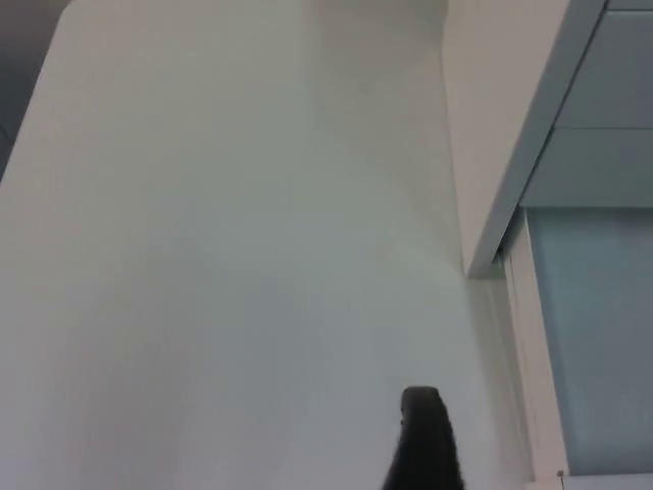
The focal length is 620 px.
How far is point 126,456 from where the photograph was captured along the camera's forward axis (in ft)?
1.39

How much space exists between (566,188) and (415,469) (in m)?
0.33

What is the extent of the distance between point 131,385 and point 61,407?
48 mm

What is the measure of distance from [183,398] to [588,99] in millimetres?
319

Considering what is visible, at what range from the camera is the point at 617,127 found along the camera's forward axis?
33.1cm

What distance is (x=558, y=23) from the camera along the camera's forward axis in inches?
10.76

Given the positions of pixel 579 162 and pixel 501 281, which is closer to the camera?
pixel 579 162

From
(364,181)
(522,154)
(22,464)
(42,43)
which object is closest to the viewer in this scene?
(522,154)

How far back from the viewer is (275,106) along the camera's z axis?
0.58m

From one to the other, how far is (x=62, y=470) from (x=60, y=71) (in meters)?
0.38

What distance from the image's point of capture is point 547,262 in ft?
1.56

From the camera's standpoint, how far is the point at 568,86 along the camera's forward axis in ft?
1.00

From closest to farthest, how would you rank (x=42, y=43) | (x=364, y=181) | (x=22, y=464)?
(x=22, y=464), (x=364, y=181), (x=42, y=43)

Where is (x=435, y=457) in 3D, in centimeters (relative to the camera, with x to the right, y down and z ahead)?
(1.5, 2.9, 9.0)

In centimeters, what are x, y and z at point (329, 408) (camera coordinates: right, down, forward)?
(-0.1, 10.6, 43.6)

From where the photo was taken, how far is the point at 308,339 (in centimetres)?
46.2

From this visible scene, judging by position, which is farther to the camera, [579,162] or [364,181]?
[364,181]

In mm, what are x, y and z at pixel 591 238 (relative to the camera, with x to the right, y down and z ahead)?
(200, -14, 483)

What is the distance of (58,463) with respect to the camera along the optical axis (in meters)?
0.42

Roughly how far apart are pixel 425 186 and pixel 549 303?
0.459 ft

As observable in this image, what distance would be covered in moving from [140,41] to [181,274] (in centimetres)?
27.0

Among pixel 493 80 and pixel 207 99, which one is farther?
pixel 207 99

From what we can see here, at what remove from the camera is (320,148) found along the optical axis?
55.1 cm
